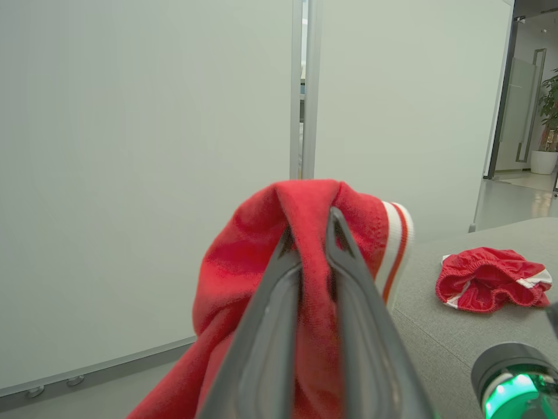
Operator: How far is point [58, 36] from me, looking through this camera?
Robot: 546 mm
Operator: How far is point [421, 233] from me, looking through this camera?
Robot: 1159 mm
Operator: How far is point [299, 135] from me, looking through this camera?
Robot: 815 mm
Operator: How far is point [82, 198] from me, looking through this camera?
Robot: 638 mm
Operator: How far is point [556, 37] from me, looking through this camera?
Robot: 3342 mm
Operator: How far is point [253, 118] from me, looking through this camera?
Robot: 746 mm
